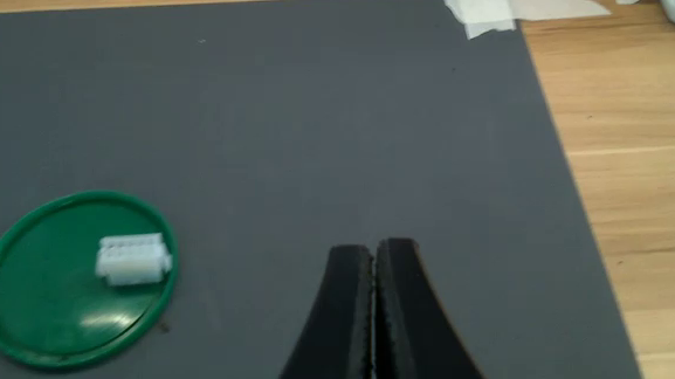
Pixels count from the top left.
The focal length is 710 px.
Please check if the white terminal located at (130, 260)'s width goes beyond 1.4 inches. Yes or no?
No
Estimate how far from the lens the white terminal located at (130, 260) is. Answer in inches. A rough figure will do.
Approx. 13 inches
Camera-to-green lid range in inches? A rough figure will do.
Approx. 13 inches
